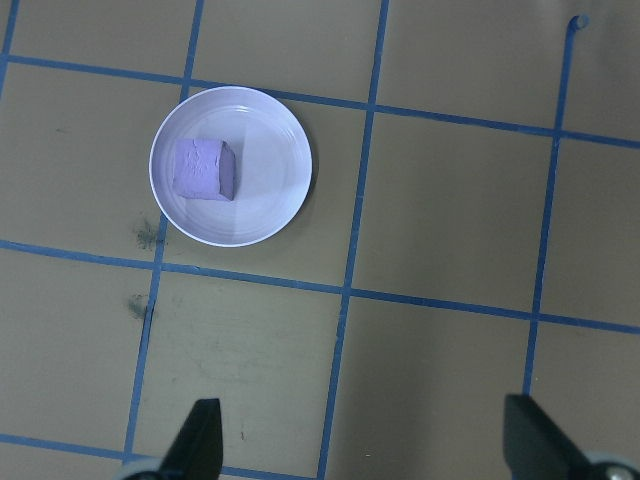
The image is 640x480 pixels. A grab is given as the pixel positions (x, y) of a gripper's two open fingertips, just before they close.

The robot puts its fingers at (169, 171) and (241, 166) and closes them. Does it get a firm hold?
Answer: Yes

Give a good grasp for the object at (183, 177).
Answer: [[172, 166], [238, 176]]

